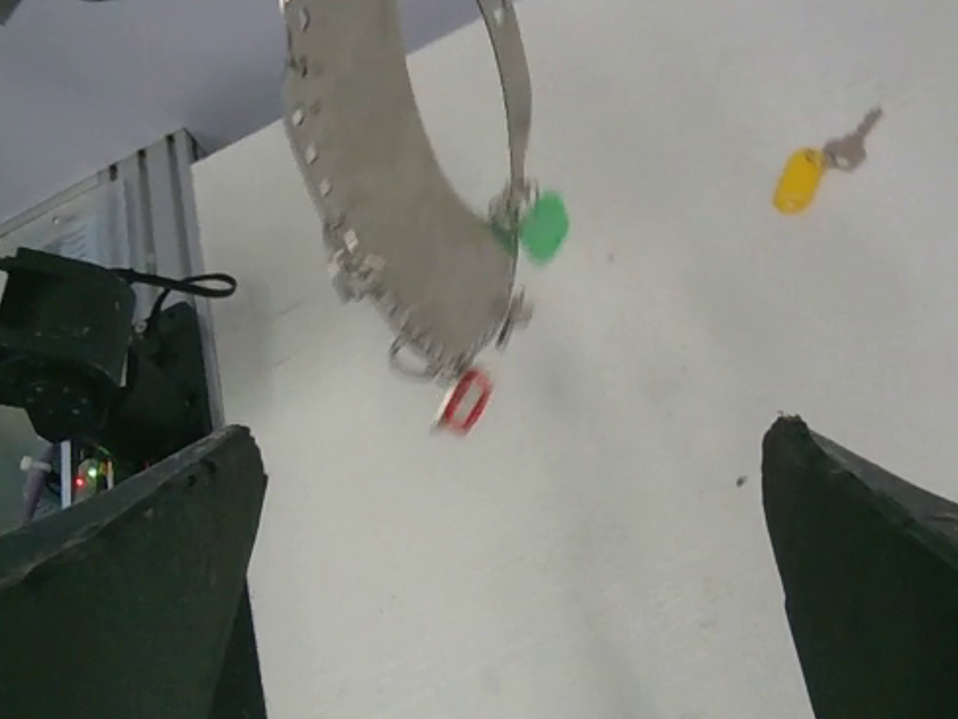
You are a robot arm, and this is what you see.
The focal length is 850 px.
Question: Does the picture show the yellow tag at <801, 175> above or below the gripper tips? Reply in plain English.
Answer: In the picture, the yellow tag at <801, 175> is above the gripper tips.

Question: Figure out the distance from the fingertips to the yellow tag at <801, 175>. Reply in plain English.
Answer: 16.8 inches, roughly.

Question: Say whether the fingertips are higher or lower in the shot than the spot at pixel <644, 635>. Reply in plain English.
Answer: The fingertips are higher in the shot.

